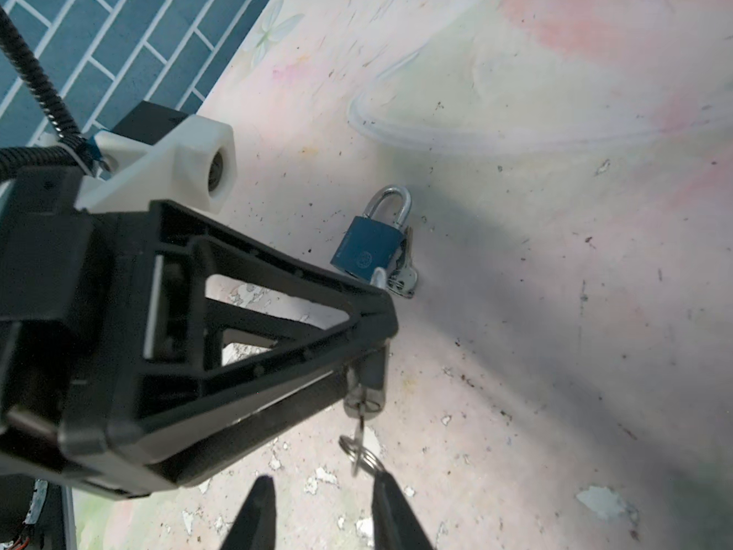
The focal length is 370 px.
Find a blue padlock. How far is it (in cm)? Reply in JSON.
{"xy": [373, 239], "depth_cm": 23.0}
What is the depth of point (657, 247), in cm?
15.5
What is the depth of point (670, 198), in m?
0.158
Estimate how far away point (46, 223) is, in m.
0.087
